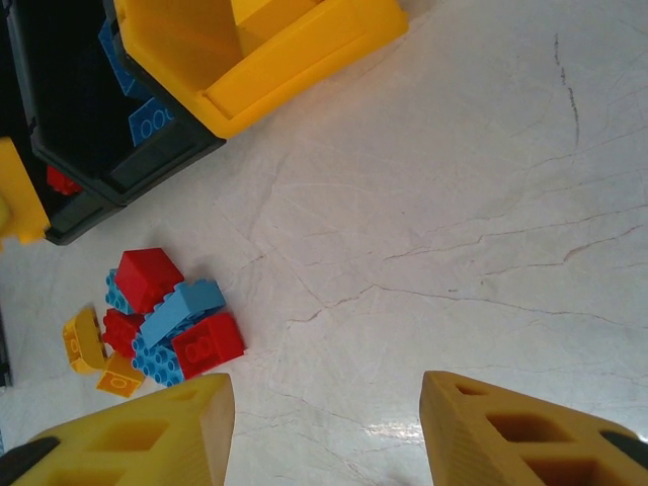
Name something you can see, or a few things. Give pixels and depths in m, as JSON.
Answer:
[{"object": "table", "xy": [457, 203], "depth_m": 0.187}]

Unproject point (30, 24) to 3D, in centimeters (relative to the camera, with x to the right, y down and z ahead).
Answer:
(-20.2, -15.4, 27.6)

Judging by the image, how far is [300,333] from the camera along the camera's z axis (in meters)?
0.249

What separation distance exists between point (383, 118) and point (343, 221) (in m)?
0.058

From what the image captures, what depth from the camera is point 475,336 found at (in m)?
0.186

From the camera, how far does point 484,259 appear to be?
18.2 cm

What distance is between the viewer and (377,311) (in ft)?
0.708

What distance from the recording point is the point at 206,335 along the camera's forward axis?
0.271m

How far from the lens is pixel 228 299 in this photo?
0.284 metres

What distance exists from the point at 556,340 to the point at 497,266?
3.8 cm

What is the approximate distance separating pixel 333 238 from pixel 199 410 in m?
0.163

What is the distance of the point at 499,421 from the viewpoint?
0.230 ft

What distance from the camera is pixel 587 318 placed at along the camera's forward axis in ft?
0.525

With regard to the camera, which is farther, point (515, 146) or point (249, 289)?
point (249, 289)

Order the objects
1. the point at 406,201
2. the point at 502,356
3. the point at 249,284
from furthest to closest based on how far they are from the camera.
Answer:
the point at 249,284
the point at 406,201
the point at 502,356

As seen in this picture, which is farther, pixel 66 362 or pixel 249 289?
pixel 66 362

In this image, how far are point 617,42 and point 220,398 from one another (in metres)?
0.183

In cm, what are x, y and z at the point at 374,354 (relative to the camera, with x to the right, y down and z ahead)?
(3.0, 6.1, 21.9)
